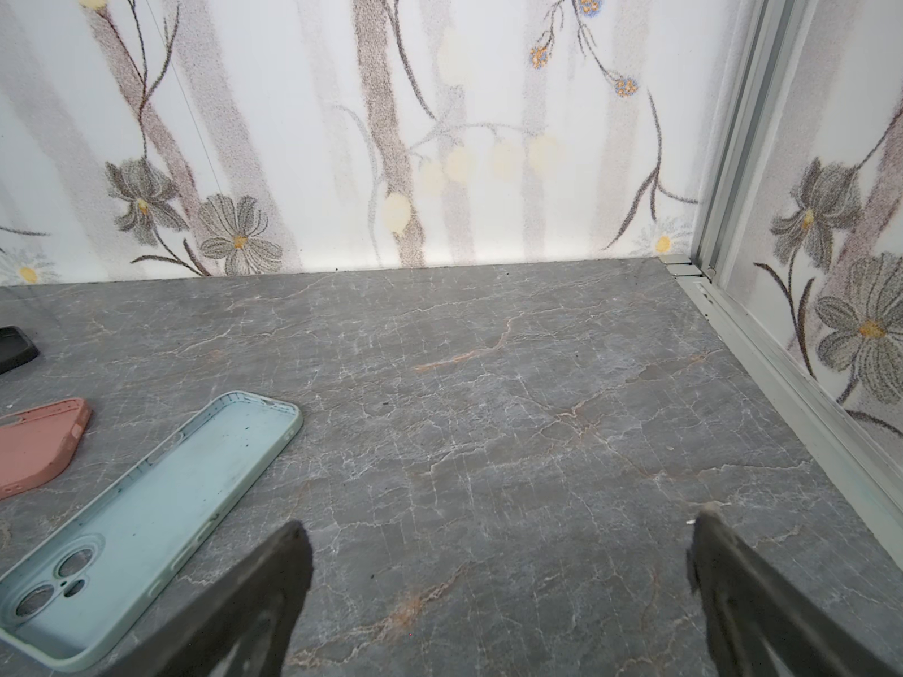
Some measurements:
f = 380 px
### What distance is the light blue case near (136, 534) from the robot's fingertips?
about 24.6 cm

